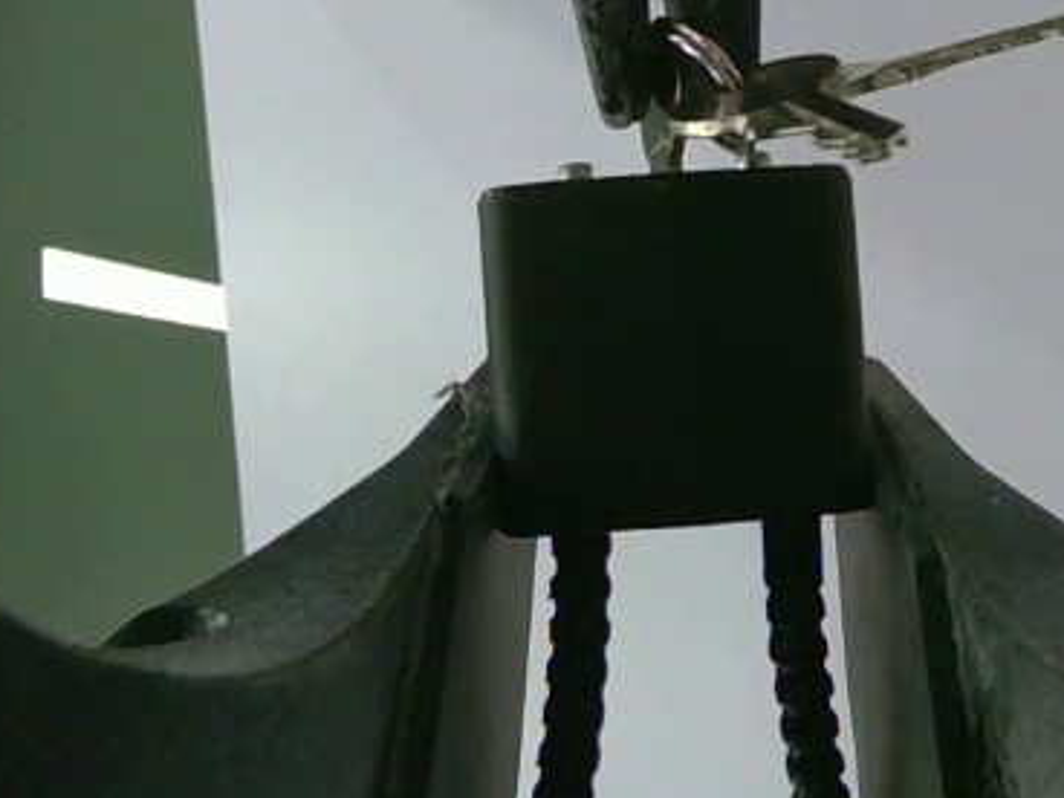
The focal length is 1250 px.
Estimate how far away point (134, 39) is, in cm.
175.7
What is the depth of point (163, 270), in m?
1.686
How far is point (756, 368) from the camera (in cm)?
10.6
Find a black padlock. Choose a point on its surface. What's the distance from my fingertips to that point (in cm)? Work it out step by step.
Where the fingertips would meet: at (694, 391), depth ~ 14.9 cm
Black padlock: at (678, 380), depth ~ 10.6 cm
Forward = object depth - fingertip depth = 10.6 - 14.9 = -4.3 cm
Right of the fingertips ~ -0.1 cm
Down from the fingertips ~ -0.6 cm
Total distance = sqrt(forward**2 + right**2 + down**2) = sqrt((-4.3)**2 + (-0.1)**2 + (-0.6)**2) = 4.3 cm
